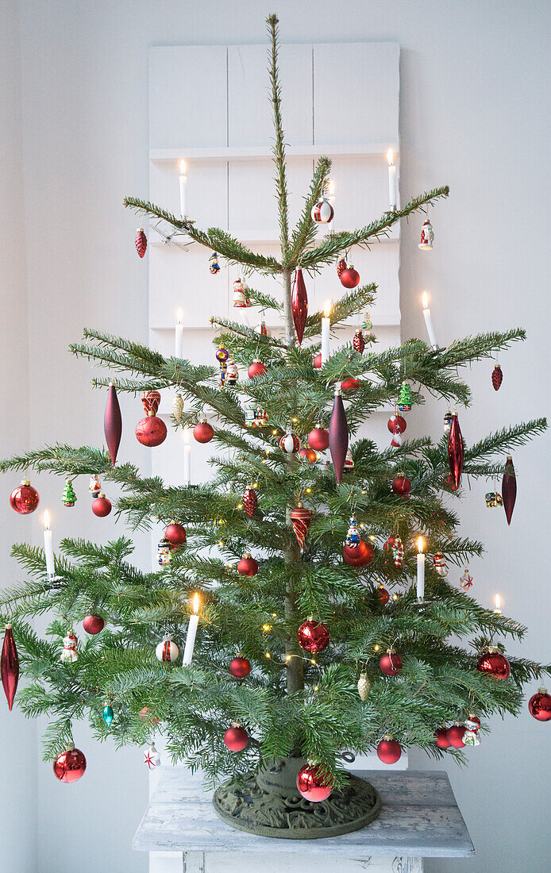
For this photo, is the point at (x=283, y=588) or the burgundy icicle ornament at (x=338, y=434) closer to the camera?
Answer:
The burgundy icicle ornament at (x=338, y=434), I think.
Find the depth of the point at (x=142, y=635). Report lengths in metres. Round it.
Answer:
The depth is 2.1 m.
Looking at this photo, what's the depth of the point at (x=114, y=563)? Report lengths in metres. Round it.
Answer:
Looks like 2.1 m.
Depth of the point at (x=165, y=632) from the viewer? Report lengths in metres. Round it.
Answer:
The point at (x=165, y=632) sits about 2.1 m away.
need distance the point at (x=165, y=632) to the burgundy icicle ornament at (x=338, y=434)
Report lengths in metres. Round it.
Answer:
approx 0.5 m
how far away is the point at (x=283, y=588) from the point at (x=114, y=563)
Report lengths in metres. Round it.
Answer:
roughly 0.3 m
